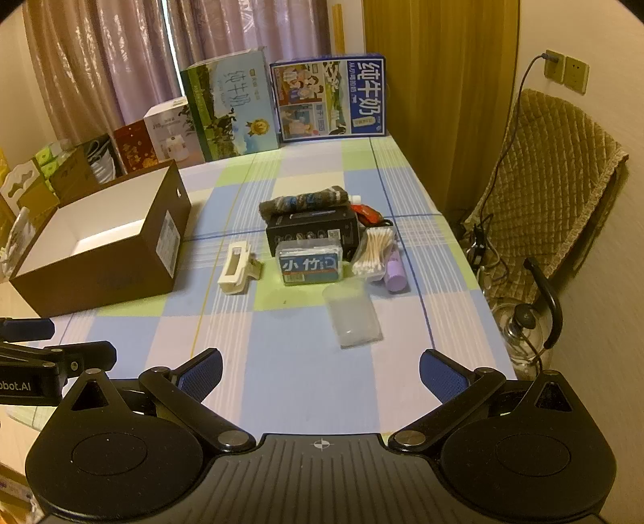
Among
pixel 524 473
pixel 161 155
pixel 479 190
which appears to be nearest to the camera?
pixel 524 473

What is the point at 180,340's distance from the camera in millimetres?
373

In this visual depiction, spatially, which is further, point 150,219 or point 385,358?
point 150,219

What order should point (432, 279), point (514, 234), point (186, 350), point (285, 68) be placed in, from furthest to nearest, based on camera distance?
point (514, 234) > point (285, 68) > point (432, 279) > point (186, 350)

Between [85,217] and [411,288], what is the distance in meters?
0.748

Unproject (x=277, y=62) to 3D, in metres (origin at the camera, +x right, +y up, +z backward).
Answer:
(-0.103, 0.521, -0.583)

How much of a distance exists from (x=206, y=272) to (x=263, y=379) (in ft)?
0.696

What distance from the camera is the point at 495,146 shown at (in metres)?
0.803

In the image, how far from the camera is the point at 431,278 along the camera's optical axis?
0.405 metres

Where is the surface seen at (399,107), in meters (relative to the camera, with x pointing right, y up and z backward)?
(0.226, 0.491, -0.741)

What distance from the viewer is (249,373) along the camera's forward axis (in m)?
0.334

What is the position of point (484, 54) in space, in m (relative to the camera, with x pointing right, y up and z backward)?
(0.463, 0.639, -0.582)

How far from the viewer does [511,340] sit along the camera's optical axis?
46.6cm

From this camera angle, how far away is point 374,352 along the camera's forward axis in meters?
0.340

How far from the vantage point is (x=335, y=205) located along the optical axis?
46.4 centimetres

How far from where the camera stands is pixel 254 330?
375 mm

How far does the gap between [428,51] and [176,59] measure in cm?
83.1

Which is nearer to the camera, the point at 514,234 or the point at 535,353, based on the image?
the point at 535,353

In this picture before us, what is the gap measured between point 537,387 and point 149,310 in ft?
1.566

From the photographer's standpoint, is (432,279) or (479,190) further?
(479,190)

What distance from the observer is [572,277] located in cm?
61.6

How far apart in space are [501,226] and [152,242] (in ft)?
3.170

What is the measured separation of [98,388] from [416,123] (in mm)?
929
